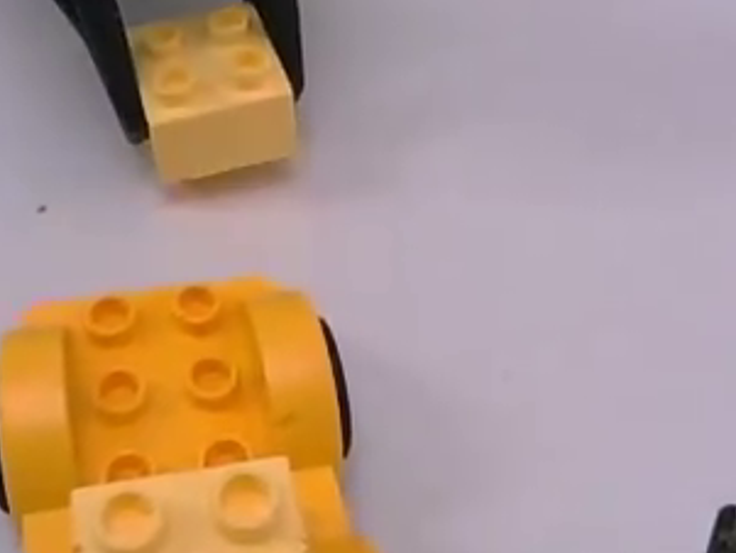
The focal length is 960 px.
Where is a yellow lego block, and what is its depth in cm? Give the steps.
Pixel: (209, 69)
Edge pixels: (146, 108), (286, 75)
Apparent size = √((286 − 146)² + (108 − 75)²) = 144 px
Physical size ≈ 3.1 cm
Depth = focal length × physical size / apparent size = 960 × 3.1 / 144 = 20.7 cm
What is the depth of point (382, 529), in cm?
17.0
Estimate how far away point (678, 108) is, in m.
0.242
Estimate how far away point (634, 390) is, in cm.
18.8
